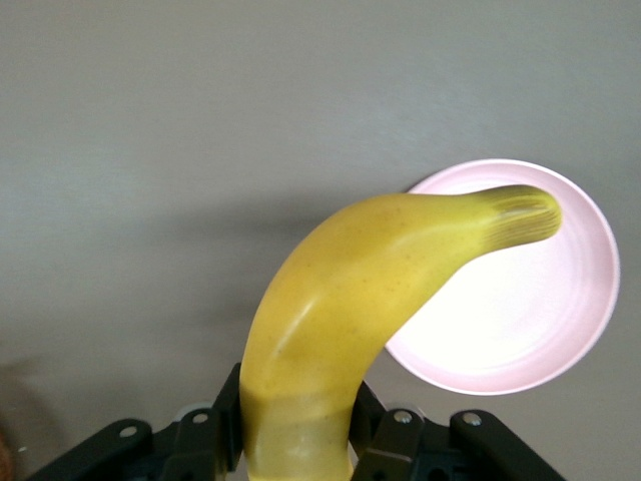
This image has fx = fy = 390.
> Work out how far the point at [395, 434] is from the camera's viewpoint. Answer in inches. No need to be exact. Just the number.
4
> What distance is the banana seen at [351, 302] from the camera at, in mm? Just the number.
103
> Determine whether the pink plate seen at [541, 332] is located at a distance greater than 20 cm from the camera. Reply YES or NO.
YES
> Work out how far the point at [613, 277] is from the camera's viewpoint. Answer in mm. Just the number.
297
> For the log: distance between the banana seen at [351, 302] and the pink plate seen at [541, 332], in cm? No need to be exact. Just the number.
29
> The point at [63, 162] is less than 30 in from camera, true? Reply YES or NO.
YES
